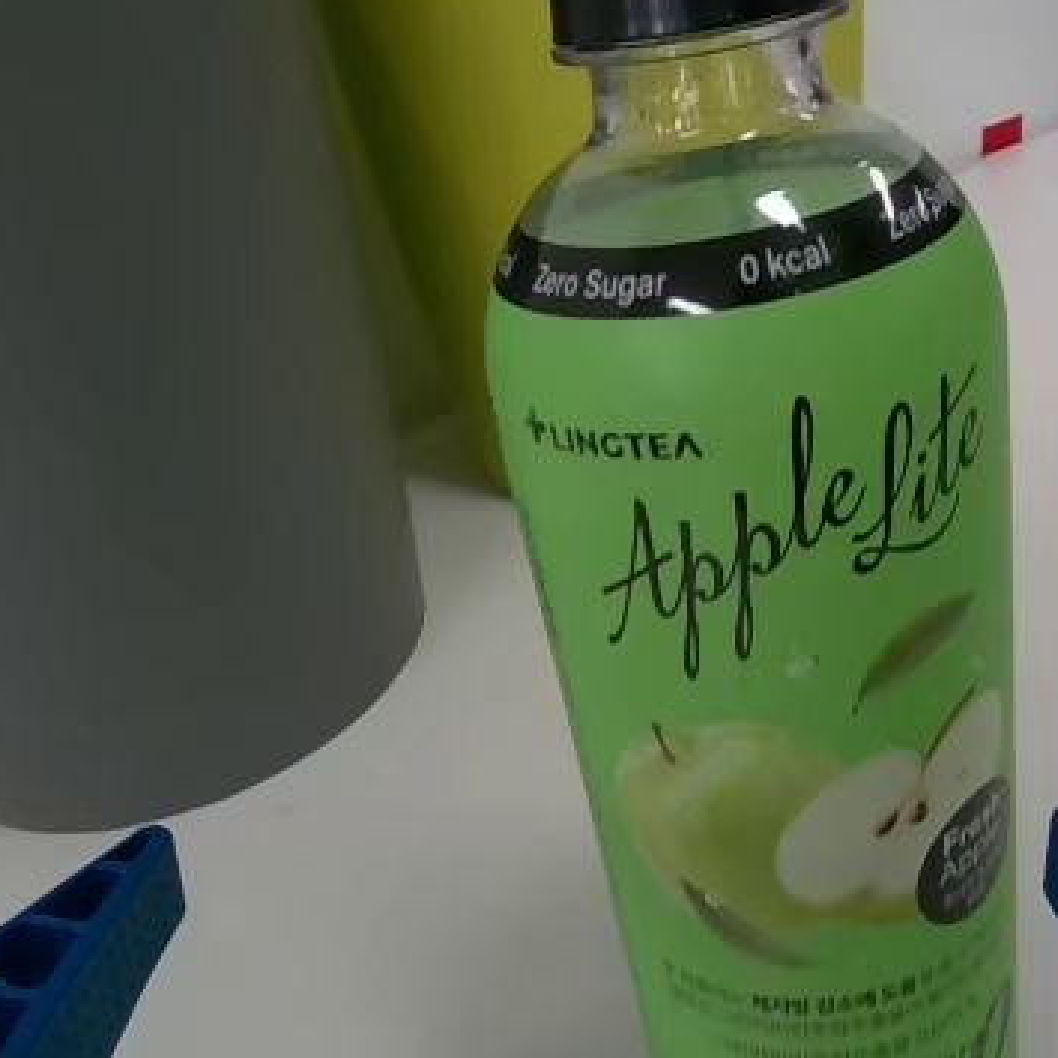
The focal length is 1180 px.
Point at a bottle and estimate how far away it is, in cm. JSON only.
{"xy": [763, 691], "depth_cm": 13.5}
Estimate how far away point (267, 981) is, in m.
0.261
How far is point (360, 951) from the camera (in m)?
0.265
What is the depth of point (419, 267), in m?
0.414
